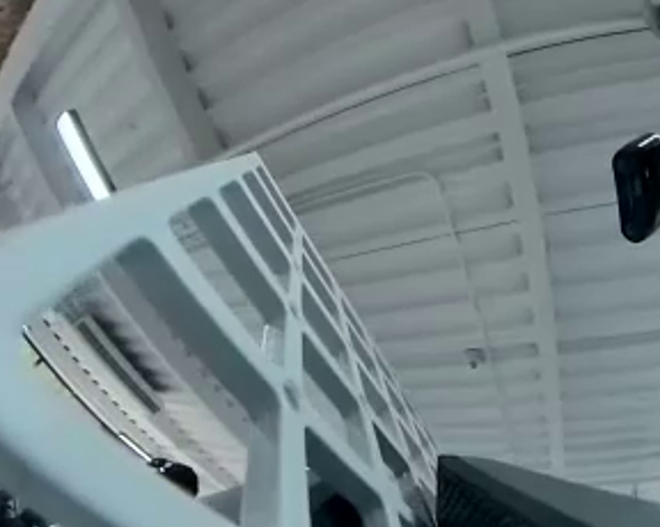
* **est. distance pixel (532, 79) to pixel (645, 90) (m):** 0.5
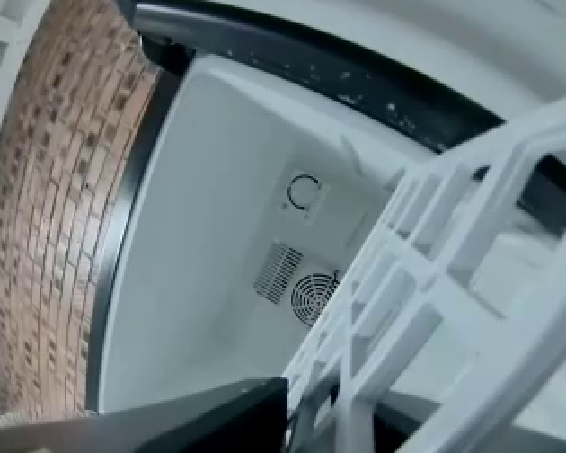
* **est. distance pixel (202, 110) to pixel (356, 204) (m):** 0.2
